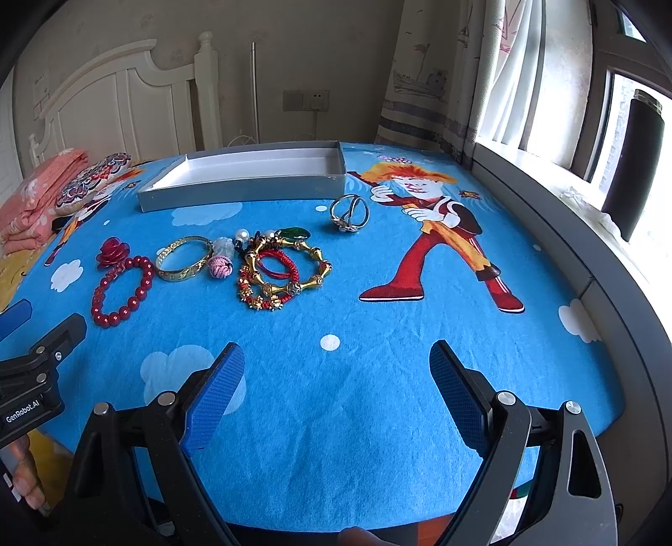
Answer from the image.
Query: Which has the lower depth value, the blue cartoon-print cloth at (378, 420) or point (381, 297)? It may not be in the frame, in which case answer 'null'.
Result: the blue cartoon-print cloth at (378, 420)
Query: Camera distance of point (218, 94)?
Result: ~760 millimeters
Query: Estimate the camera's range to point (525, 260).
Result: ~240 millimeters
